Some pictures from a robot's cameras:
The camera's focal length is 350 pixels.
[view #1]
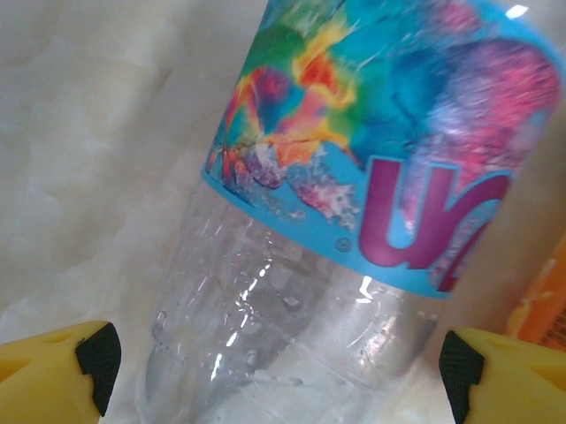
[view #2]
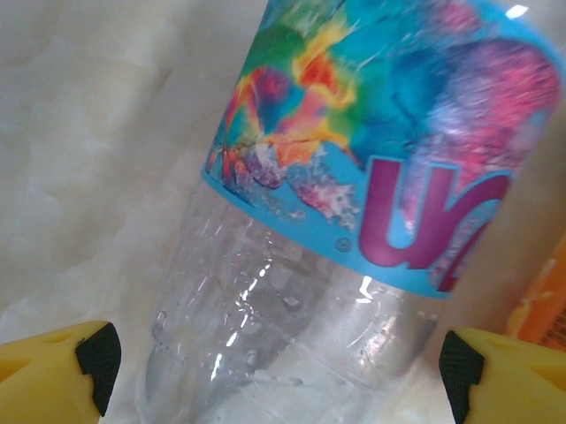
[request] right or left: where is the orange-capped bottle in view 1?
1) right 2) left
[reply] 1
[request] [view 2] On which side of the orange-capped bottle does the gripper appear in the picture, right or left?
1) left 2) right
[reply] 1
